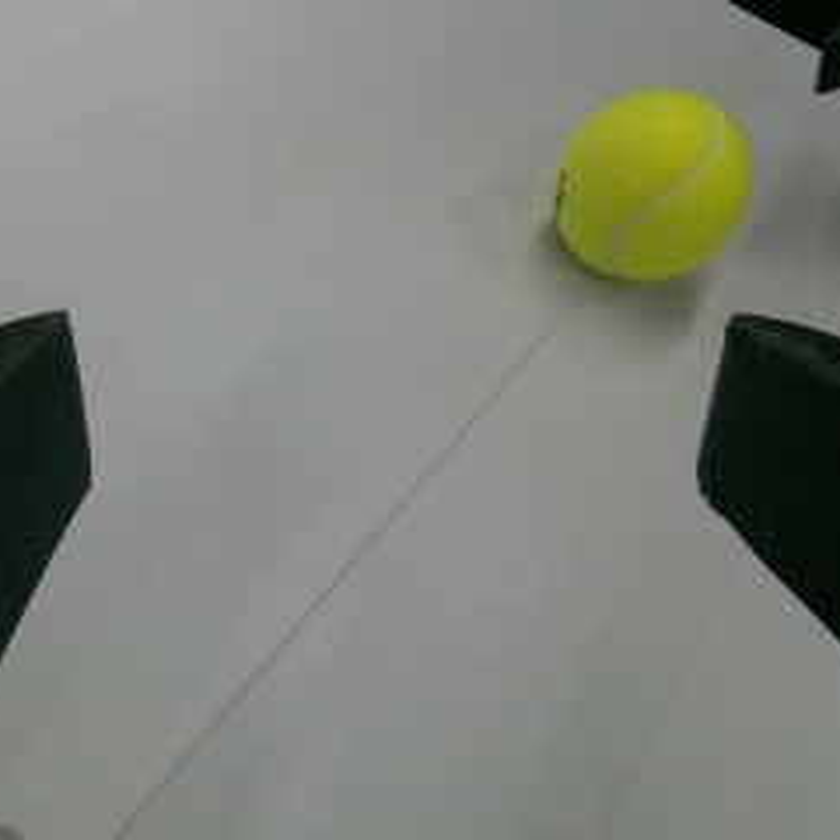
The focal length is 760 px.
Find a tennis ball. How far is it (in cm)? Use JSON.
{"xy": [652, 173], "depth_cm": 24.7}
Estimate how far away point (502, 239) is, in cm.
29.7
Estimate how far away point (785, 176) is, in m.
0.357
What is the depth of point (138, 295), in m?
0.250
